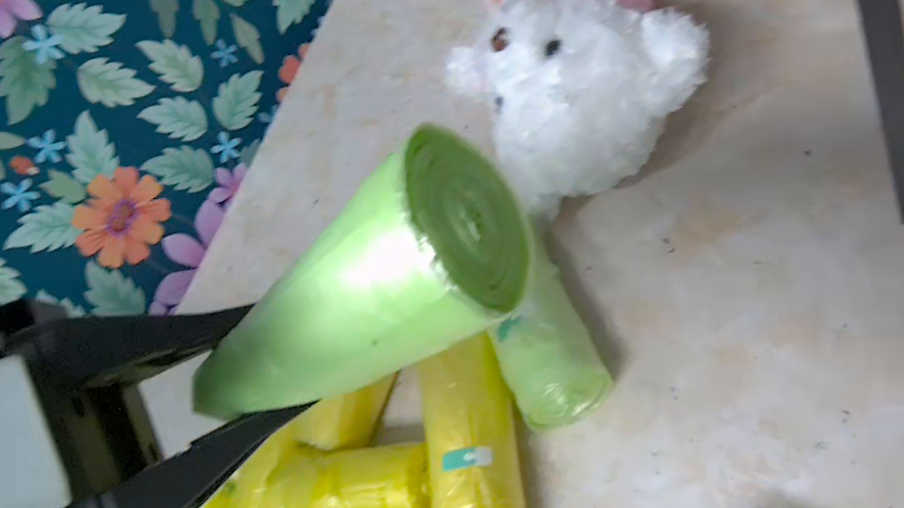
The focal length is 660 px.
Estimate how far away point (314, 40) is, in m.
0.860
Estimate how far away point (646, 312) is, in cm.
38.5
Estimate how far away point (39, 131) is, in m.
0.663
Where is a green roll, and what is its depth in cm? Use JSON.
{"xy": [415, 271], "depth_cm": 15.1}
